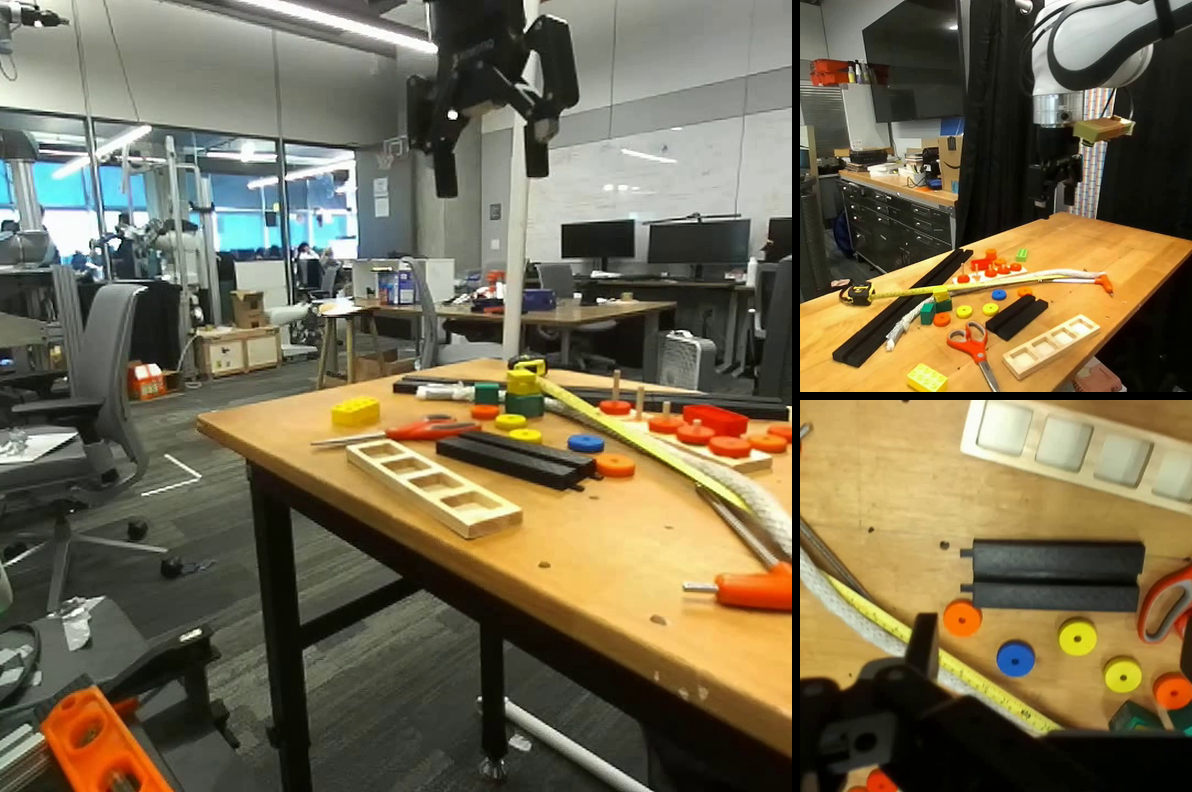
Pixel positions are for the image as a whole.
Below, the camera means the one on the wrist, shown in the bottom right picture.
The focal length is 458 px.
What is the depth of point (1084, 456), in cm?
38.9
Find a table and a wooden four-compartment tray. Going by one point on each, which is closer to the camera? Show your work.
Table: at (1041, 696), depth ~ 48.4 cm
Wooden four-compartment tray: at (1092, 448), depth ~ 38.5 cm
Compare the depths: 38.5 < 48.4
Answer: wooden four-compartment tray
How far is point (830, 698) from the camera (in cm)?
10.5
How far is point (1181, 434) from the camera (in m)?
0.382
